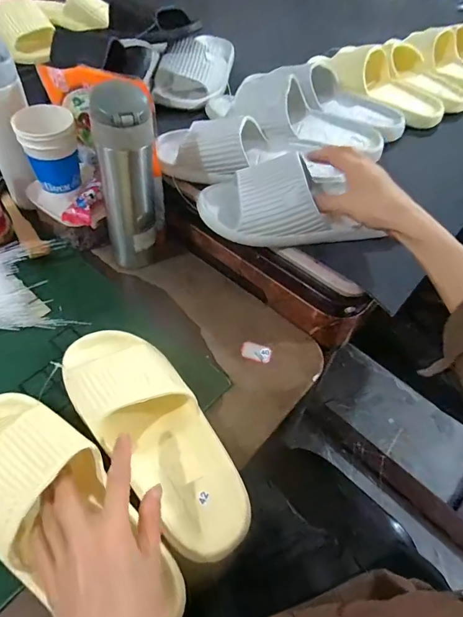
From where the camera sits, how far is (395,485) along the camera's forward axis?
1119 mm

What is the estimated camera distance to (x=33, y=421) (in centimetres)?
38.2

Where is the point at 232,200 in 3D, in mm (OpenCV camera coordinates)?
(1, -135, 505)

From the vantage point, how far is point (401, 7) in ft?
3.91

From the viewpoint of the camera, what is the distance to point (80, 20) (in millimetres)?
791

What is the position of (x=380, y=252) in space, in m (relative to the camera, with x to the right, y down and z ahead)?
(0.176, -0.066, 0.475)

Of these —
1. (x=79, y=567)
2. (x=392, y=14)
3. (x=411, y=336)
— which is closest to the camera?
(x=79, y=567)

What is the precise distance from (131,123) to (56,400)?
30.5 cm

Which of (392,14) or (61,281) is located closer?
(61,281)

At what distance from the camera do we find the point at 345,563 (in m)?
0.45

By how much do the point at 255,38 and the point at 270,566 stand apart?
1638mm

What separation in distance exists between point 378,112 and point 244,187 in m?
0.36

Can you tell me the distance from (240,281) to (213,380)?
0.536ft

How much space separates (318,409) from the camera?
122.6cm

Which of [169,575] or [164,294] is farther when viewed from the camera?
[164,294]

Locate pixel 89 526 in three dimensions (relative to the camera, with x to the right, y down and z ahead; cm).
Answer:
(-10.7, 16.3, 30.1)

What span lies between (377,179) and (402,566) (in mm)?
448

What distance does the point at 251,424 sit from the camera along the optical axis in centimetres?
44.4

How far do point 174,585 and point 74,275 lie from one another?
39.5 centimetres

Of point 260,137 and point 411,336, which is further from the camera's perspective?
point 411,336

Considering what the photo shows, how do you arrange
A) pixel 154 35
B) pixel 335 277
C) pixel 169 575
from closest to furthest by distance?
pixel 169 575, pixel 335 277, pixel 154 35

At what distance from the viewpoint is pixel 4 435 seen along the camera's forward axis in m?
0.37

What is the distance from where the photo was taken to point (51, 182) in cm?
54.8
